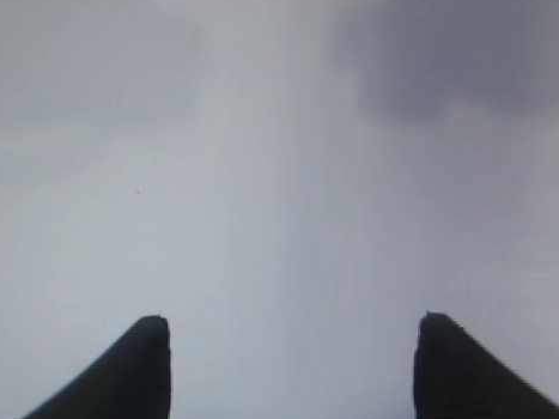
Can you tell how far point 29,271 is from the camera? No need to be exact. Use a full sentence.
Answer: In camera coordinates, point 29,271 has a depth of 27 centimeters.
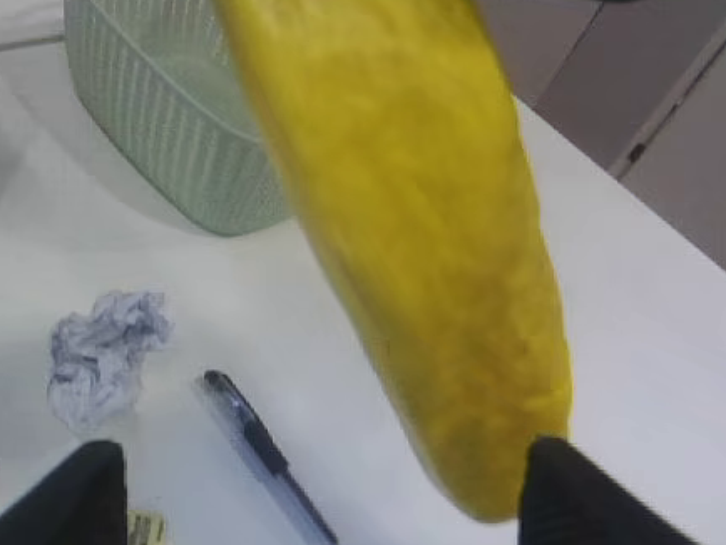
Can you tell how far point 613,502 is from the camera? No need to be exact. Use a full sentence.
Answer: In camera coordinates, point 613,502 has a depth of 10 centimeters.
